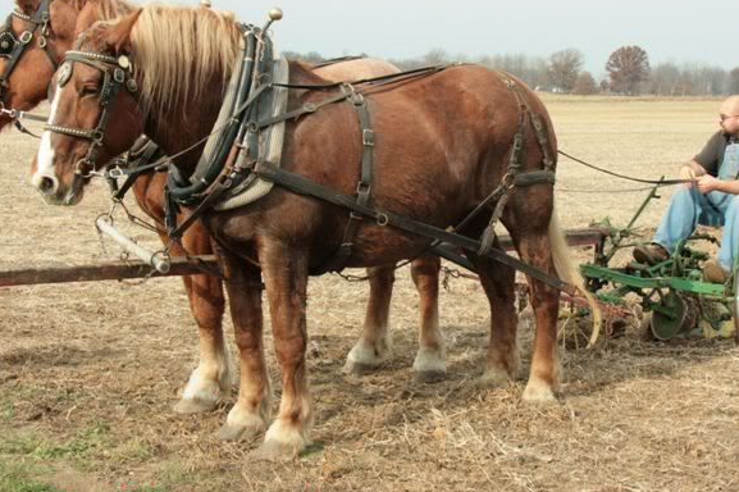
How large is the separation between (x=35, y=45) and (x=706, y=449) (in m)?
4.61

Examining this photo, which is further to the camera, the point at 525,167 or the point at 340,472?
the point at 525,167

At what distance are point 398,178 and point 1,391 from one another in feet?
9.64

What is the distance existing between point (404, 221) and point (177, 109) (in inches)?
53.1

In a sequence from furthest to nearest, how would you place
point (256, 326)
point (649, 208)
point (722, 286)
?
point (649, 208)
point (722, 286)
point (256, 326)

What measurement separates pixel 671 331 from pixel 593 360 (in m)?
0.80

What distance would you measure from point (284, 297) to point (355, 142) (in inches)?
36.1

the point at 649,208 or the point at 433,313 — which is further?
the point at 649,208

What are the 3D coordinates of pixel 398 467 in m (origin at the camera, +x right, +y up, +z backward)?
(0.16, -1.16, -4.76)

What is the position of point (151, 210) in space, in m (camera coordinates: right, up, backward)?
(-1.37, 0.22, -5.73)

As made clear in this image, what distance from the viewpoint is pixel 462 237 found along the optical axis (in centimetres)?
543

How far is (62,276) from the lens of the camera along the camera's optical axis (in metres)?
5.05

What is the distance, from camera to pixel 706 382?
20.1 ft

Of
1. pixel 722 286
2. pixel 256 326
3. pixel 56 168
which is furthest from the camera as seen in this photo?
pixel 722 286

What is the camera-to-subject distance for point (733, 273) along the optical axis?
20.8 feet

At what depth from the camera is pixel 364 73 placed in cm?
663

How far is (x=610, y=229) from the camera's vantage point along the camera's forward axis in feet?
23.5

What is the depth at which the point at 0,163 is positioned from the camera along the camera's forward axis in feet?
68.0

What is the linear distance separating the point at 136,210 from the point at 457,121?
9.40 meters

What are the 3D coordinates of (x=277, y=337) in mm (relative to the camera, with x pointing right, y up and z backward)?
(-489, -487, -4842)

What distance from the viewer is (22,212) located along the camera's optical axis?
13459mm

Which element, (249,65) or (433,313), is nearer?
(249,65)

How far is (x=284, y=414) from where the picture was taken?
4933 millimetres
